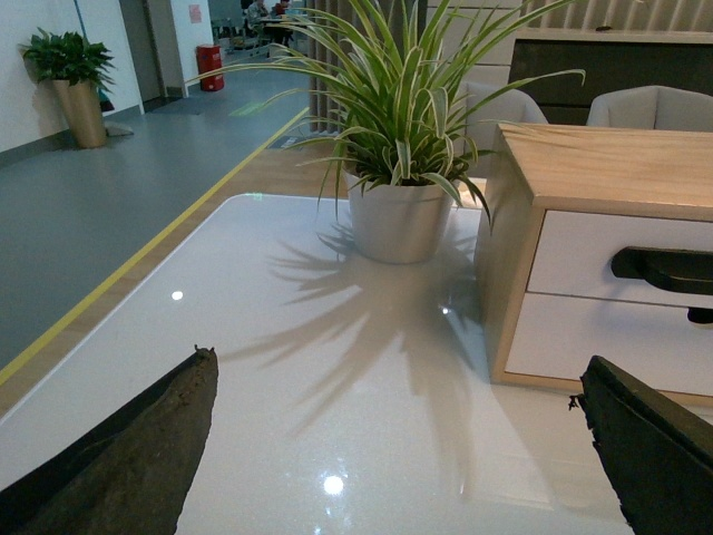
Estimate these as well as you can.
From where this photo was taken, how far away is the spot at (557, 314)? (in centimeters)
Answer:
40.5 centimeters
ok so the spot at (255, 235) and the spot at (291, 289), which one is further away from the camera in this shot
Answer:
The spot at (255, 235)
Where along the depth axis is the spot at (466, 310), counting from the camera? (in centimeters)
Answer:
58.2 centimeters
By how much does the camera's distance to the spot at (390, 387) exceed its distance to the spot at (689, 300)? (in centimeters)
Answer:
8.2 centimeters
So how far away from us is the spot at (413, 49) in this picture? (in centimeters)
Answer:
48.9 centimeters
